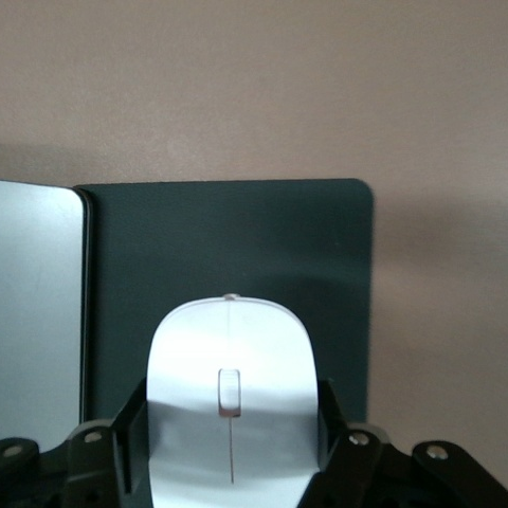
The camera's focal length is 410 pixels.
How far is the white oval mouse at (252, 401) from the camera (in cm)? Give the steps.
True size: about 5.4 cm
Endpoints: (148, 401), (316, 401)
Size in pixels = 316 - 148 = 168 px
Depth = focal length * true size / size in pixels = 410 * 5.4 / 168 = 13.2 cm
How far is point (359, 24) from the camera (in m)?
0.19
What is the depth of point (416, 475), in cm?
10.4
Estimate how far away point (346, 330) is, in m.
0.22
